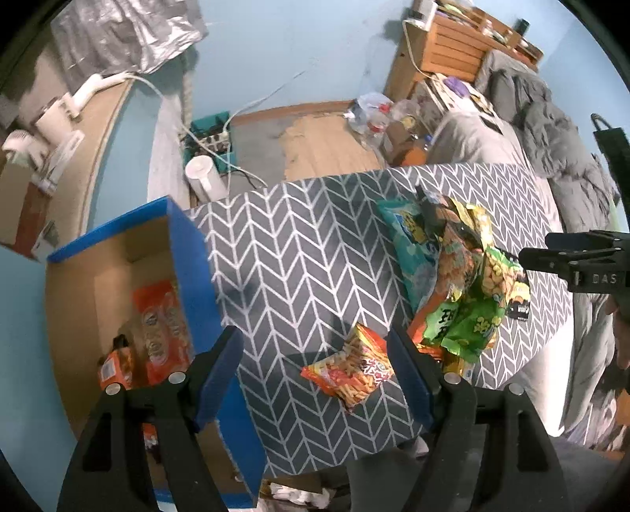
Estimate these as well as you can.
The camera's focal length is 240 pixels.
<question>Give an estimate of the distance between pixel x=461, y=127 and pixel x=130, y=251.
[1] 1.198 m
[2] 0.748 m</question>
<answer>1</answer>
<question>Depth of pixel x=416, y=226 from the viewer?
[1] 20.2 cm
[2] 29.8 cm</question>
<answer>2</answer>
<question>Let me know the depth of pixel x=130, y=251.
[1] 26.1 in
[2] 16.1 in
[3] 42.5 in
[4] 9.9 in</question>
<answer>4</answer>
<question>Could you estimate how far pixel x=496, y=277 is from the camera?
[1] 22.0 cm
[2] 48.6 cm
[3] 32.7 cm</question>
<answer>1</answer>
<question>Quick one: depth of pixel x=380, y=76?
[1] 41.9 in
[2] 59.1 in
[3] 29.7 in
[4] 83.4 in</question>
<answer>1</answer>
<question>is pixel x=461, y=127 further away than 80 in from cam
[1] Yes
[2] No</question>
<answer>2</answer>
